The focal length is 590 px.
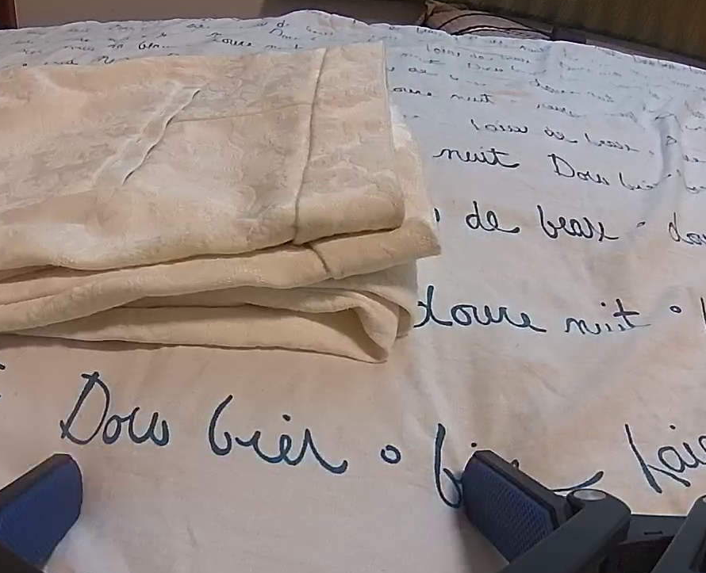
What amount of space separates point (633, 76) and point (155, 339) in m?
0.65

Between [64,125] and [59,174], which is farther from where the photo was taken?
[64,125]

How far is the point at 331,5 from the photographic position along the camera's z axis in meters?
1.40

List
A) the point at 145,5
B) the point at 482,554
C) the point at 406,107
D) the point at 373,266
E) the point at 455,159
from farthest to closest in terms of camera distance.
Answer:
the point at 145,5 → the point at 406,107 → the point at 455,159 → the point at 373,266 → the point at 482,554

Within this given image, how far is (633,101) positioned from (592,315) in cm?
39.9

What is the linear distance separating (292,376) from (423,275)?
2.82 inches

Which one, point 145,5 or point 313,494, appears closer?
point 313,494

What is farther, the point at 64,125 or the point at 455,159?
the point at 455,159

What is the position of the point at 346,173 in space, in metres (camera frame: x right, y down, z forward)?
(-0.002, -0.038, 0.195)

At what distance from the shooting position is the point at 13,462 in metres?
0.13

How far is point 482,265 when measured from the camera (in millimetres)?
227

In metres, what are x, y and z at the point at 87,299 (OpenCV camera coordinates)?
(-0.078, 0.003, 0.162)

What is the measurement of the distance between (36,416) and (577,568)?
13.9 cm

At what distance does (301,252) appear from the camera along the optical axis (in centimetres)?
17.8

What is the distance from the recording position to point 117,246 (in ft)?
0.57

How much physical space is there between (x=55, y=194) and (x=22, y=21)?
1.64 meters

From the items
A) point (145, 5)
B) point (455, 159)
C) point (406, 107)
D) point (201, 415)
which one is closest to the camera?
point (201, 415)

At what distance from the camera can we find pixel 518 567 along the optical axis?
70 mm

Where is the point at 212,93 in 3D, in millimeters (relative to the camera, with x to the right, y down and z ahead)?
(-68, -97, 279)

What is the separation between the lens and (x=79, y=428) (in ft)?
0.47

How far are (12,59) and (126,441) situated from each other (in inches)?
21.48

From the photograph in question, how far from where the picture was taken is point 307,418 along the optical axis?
0.15 meters

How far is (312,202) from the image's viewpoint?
0.589 feet
